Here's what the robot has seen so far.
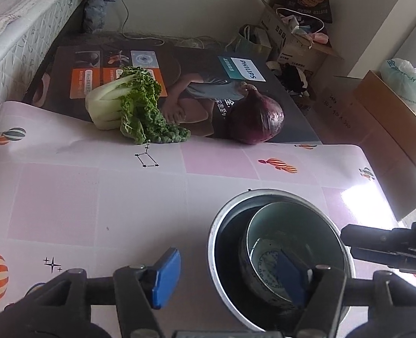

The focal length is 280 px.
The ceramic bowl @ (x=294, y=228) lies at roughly 295 mm from the camera.
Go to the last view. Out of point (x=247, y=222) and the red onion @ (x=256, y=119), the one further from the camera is the red onion @ (x=256, y=119).
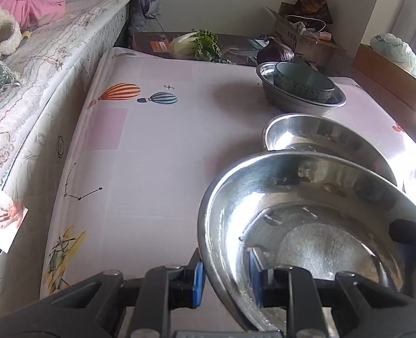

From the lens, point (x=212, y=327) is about 198 mm away.
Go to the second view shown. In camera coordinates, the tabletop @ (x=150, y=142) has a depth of 356 mm.
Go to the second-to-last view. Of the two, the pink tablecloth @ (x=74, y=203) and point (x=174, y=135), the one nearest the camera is the pink tablecloth @ (x=74, y=203).
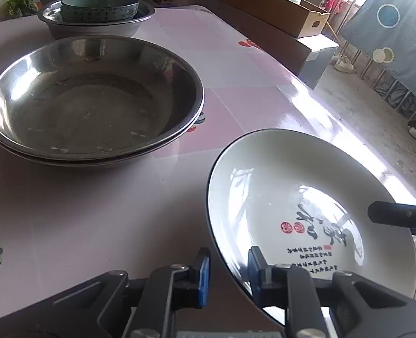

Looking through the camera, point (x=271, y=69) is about 414 mm away.
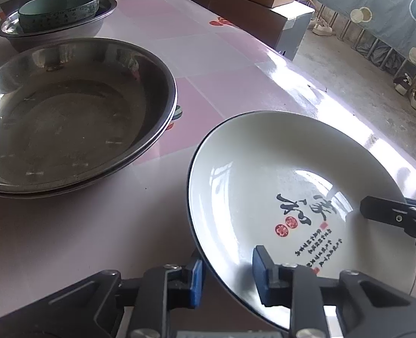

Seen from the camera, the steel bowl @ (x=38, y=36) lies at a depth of 249 mm.
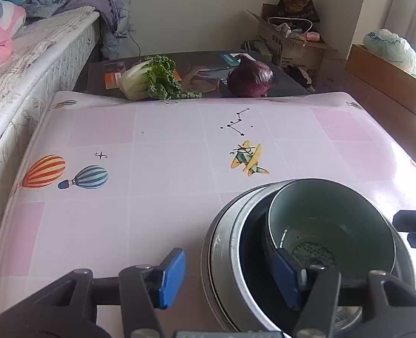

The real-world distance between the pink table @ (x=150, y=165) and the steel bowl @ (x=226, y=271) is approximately 195 mm.
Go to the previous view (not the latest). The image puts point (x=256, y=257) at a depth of 131 mm.
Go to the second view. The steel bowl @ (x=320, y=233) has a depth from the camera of 188 mm.
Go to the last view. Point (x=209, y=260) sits 210 mm from the camera.
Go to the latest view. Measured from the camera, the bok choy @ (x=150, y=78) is 526 mm away.
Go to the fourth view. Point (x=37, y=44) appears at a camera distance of 259 mm.
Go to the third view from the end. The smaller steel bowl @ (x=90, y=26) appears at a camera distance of 284 mm.
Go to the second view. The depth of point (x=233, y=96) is 482 mm.
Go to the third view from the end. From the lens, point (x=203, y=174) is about 228 mm away.
